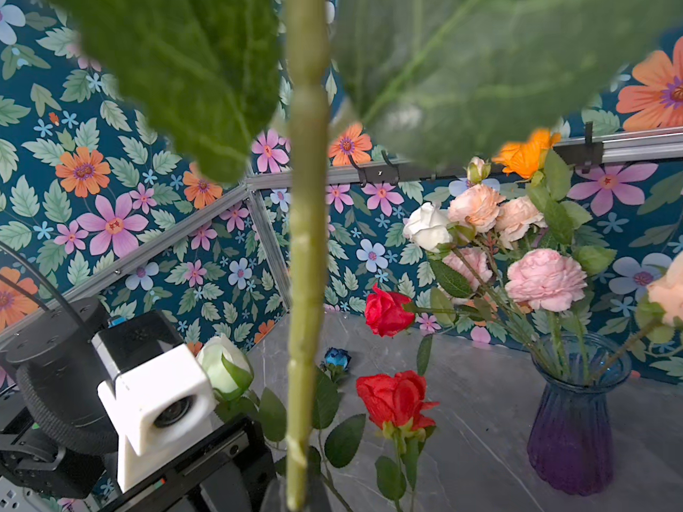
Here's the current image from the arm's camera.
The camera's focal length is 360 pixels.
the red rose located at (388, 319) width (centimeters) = 5
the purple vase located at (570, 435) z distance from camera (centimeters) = 49
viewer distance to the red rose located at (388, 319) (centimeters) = 42
